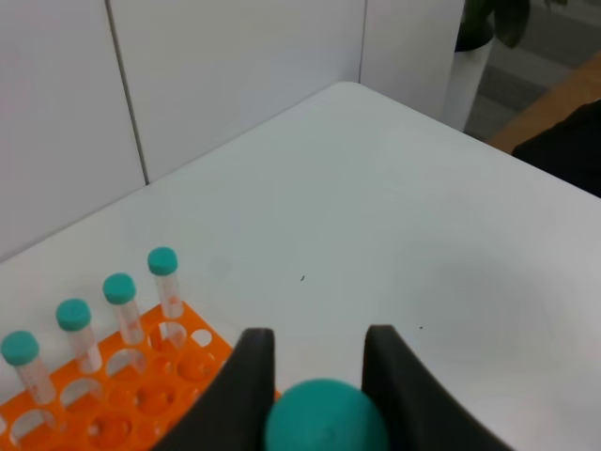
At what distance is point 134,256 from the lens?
0.580m

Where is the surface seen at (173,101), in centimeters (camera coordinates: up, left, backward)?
(13.2, 13.8, -62.3)

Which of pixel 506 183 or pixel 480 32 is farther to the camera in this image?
pixel 480 32

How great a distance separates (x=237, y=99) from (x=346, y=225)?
8.36 inches

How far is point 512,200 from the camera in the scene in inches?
26.30

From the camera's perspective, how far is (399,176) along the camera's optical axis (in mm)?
693

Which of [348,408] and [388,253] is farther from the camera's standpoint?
[388,253]

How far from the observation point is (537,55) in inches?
88.93

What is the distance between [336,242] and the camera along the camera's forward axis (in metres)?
0.600

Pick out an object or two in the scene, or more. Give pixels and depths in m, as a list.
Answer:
- held test tube (326, 421): 0.101 m

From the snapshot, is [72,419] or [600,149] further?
[600,149]

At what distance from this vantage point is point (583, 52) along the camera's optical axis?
232.3 cm

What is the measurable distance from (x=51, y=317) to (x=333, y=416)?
1.586 feet

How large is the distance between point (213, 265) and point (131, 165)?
15.4cm

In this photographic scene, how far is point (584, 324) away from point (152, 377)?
0.386 m

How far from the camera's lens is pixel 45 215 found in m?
0.580

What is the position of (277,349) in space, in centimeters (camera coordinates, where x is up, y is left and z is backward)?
(-11.0, 2.0, -49.8)

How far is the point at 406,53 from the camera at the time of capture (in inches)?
37.31
